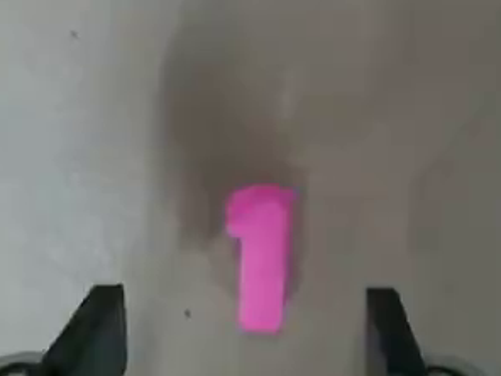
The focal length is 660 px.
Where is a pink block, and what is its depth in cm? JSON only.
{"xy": [258, 209], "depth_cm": 16.9}
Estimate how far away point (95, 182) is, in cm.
18.2
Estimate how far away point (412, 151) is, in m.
0.17
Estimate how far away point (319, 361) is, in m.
0.19
